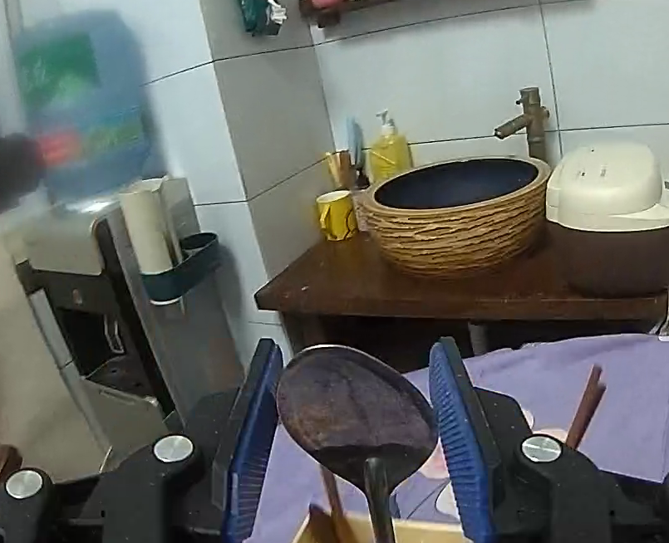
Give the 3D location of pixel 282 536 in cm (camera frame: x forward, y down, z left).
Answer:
(46.3, 26.8, 5.3)

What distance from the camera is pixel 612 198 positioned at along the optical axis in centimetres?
63.5

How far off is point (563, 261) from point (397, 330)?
61.2 cm

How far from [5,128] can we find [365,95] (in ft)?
3.031

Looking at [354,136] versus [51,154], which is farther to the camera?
[354,136]

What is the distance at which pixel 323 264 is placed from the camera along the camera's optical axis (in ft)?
3.686

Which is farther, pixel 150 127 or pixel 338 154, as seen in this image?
pixel 338 154

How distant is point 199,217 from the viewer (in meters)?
1.124

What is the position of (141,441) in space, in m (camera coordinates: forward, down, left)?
(1.149, 0.425, 0.473)

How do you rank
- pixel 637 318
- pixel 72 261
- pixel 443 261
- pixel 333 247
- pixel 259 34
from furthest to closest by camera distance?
1. pixel 333 247
2. pixel 259 34
3. pixel 72 261
4. pixel 443 261
5. pixel 637 318

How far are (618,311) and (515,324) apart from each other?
7.79 inches

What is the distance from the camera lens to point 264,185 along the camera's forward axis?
1095mm

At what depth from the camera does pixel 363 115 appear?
1.270 meters

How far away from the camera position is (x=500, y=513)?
70mm

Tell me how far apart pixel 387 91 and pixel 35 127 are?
835 millimetres

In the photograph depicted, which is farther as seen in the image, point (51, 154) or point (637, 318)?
point (51, 154)

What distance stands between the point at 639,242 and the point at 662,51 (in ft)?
1.862

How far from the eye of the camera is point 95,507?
0.238ft

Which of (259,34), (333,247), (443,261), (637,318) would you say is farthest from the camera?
(333,247)

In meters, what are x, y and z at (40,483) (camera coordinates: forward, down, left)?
(0.070, 0.036, 0.049)

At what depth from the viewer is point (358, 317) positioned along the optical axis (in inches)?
47.16

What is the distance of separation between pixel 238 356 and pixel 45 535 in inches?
49.01

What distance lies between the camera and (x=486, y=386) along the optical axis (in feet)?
1.944
